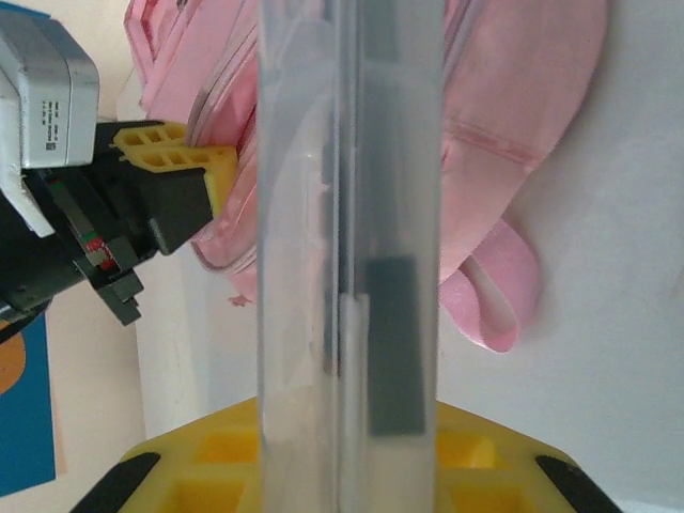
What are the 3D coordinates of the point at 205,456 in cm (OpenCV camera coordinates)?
(-2.1, 3.1, 6.5)

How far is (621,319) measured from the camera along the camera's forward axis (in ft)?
0.601

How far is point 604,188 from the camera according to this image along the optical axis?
0.613 feet

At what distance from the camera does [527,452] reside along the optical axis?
6.4 cm

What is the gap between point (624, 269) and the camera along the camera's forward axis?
182 millimetres

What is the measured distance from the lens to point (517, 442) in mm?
67

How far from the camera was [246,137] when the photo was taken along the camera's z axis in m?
0.237

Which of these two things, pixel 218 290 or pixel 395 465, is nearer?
pixel 395 465

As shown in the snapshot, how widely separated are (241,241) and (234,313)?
0.223m

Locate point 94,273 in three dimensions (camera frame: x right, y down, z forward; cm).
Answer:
(-10.7, 0.7, 18.2)

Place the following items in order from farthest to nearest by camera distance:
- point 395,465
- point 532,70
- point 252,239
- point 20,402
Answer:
1. point 20,402
2. point 252,239
3. point 532,70
4. point 395,465

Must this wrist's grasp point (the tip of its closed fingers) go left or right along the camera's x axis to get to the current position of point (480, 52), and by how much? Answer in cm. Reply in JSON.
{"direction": "right", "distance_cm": 5.4}

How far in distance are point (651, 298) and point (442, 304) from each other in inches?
4.16

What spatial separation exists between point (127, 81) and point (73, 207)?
27.09 inches

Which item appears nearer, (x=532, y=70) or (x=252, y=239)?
(x=532, y=70)

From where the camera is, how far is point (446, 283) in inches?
9.88

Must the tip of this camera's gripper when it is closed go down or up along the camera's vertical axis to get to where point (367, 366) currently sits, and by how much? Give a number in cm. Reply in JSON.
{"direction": "up", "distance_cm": 2.0}

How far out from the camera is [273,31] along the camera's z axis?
57 mm

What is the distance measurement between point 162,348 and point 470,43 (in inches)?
25.00

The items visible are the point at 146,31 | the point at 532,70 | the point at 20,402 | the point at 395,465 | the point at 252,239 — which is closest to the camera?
the point at 395,465

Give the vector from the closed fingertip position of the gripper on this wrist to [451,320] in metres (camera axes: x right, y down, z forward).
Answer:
(0.065, 0.004, 0.156)

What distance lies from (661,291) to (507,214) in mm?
76

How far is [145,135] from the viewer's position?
216 millimetres

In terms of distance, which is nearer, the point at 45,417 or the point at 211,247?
the point at 211,247

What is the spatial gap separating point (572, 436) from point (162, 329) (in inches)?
23.53

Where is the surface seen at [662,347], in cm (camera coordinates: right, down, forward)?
(13.4, 3.8, 17.2)

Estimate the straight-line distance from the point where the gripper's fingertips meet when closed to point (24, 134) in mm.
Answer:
145
